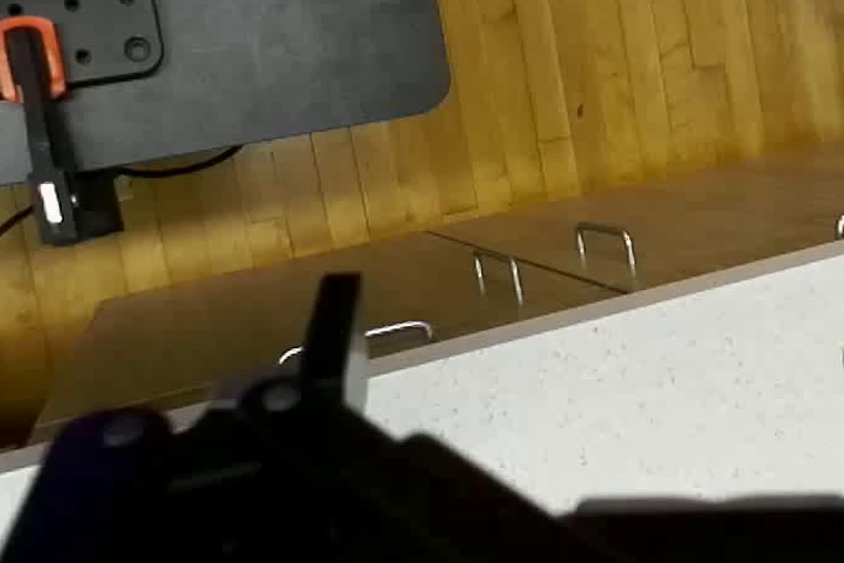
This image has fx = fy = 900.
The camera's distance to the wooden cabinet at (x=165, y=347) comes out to 0.804 metres.
